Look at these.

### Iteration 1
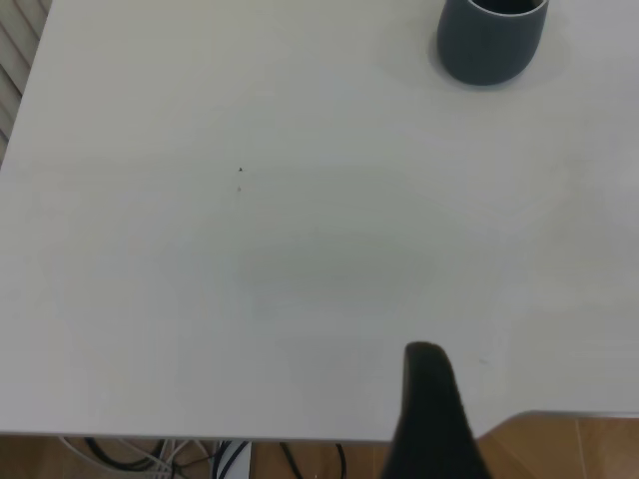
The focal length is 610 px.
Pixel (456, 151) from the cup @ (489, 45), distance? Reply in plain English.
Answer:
The Euclidean distance from pixel (456, 151) to the cup @ (489, 45) measures 96 mm.
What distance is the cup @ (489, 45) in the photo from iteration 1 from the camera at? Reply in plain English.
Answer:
The cup @ (489, 45) in the photo from iteration 1 has a depth from the camera of 546 mm.

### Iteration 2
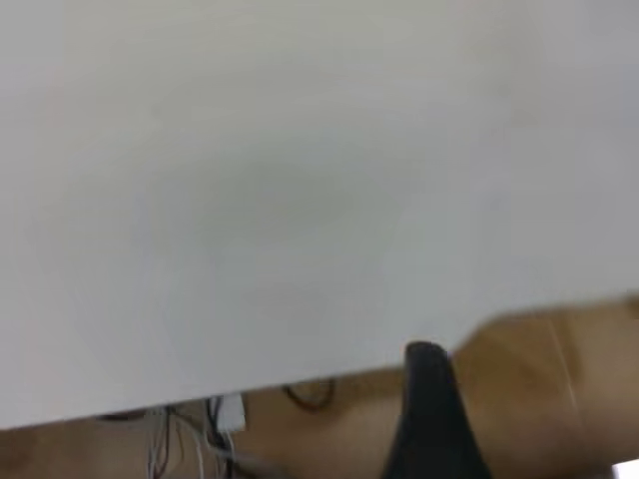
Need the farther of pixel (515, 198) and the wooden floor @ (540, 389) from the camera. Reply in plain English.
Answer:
Of pixel (515, 198) and the wooden floor @ (540, 389), the one farther from the camera is the wooden floor @ (540, 389).
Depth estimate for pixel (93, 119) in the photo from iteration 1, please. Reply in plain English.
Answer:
The distance from the camera to pixel (93, 119) in the photo from iteration 1 is 586 mm.
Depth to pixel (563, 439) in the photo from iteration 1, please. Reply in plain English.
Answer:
From the lens, pixel (563, 439) in the photo from iteration 1 is about 1252 mm away.
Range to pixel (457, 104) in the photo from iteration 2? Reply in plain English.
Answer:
Pixel (457, 104) in the photo from iteration 2 lies at roughly 523 mm from the camera.
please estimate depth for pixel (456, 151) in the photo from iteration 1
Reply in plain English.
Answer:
Looking through the camera, pixel (456, 151) in the photo from iteration 1 is about 569 mm away.
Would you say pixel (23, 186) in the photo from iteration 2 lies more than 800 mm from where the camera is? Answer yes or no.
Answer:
No
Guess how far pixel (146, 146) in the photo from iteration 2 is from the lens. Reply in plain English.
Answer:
Pixel (146, 146) in the photo from iteration 2 has a depth from the camera of 514 mm.
